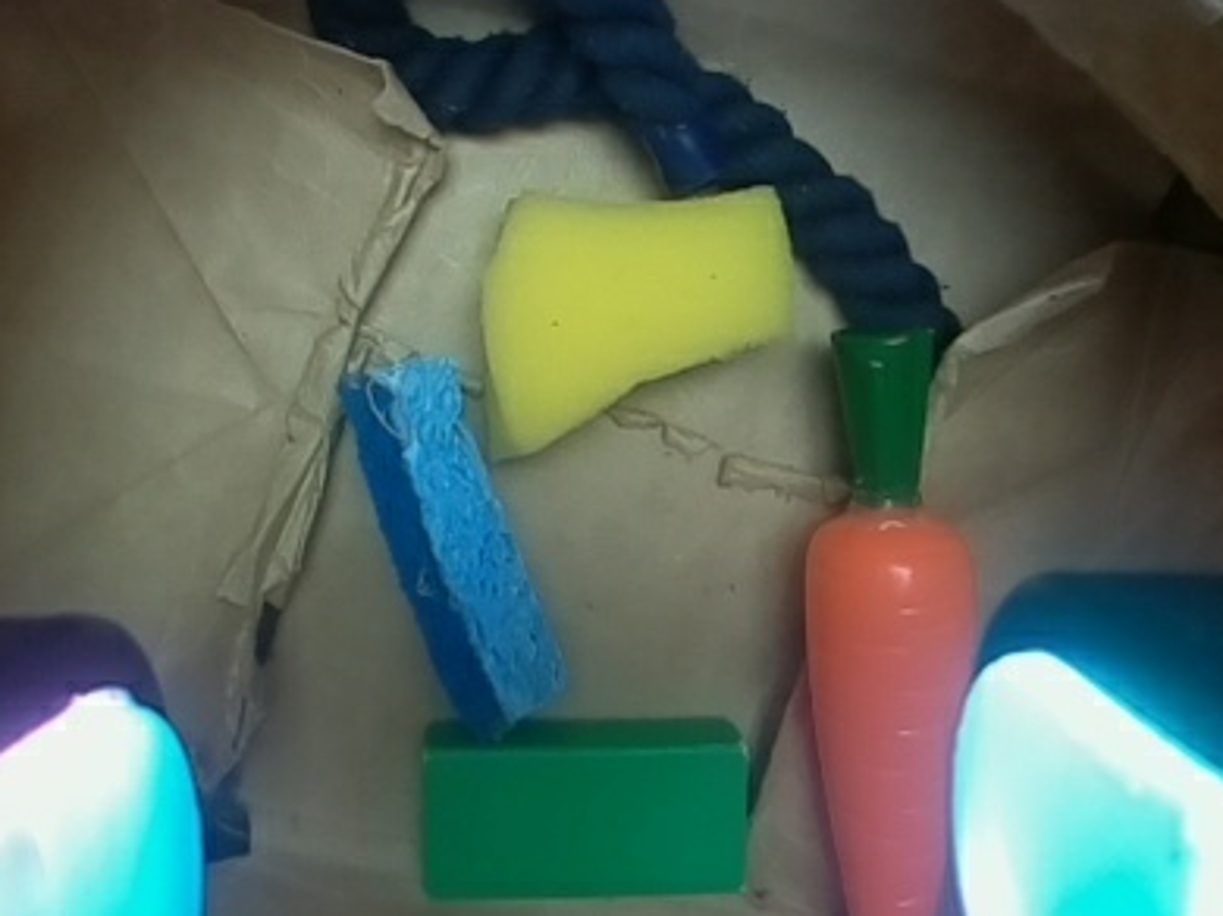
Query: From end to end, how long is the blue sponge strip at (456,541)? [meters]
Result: 0.066
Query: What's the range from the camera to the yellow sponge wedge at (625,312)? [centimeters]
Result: 17.4
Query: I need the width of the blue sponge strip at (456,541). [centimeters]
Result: 2.1
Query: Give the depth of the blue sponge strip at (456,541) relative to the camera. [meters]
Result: 0.175
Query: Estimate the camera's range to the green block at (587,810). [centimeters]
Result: 18.9
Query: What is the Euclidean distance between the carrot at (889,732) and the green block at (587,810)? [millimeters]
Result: 57
